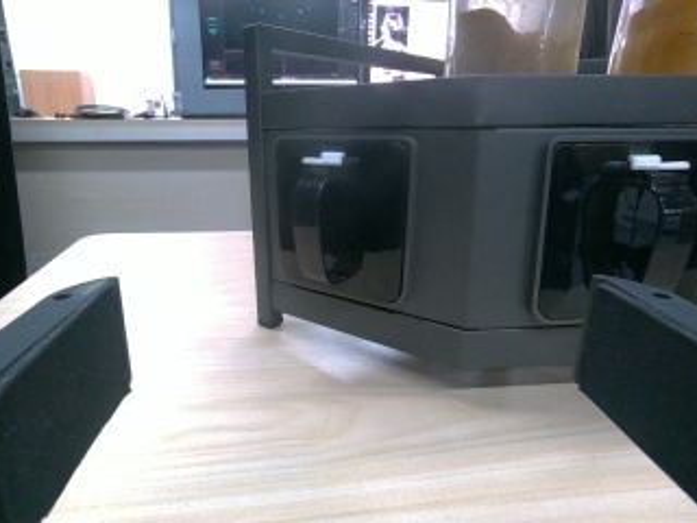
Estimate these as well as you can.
the point at <467, 195> or the point at <589, 356> in front ... the point at <589, 356>
distance between the point at <70, 92> and the point at <467, 195> ... 4.15 m
range to the point at <665, 22> ... 0.28 m
